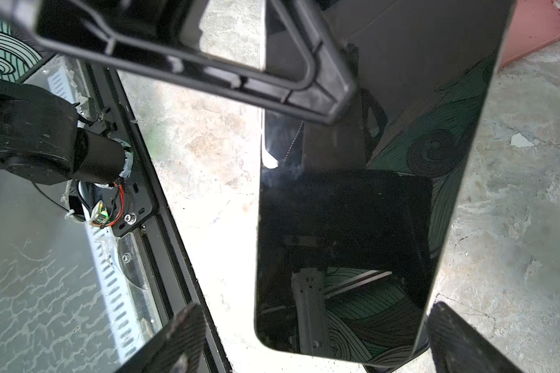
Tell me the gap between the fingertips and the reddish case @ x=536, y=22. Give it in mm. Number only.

383

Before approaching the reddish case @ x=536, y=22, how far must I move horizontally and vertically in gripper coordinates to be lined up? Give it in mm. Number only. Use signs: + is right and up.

(258, 106)

